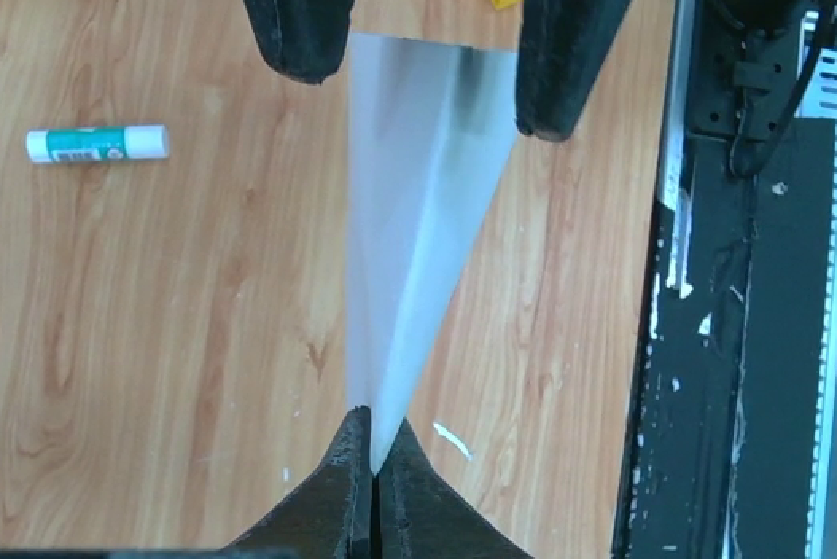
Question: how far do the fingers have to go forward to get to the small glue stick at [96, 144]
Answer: ~275 mm

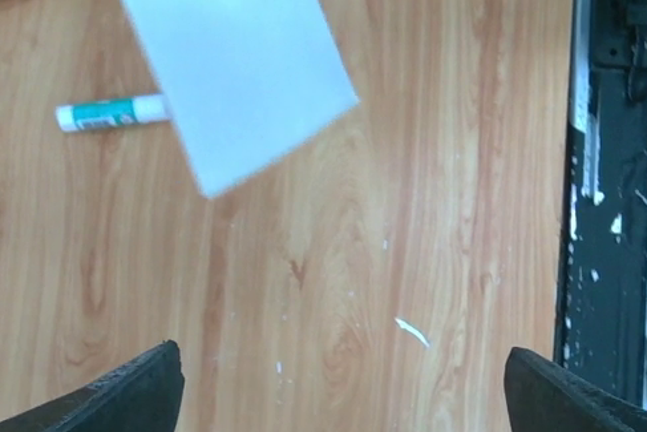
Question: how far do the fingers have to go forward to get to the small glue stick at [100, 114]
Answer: ~297 mm

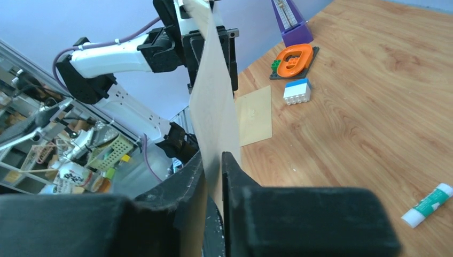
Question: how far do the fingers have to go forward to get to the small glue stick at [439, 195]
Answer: ~59 mm

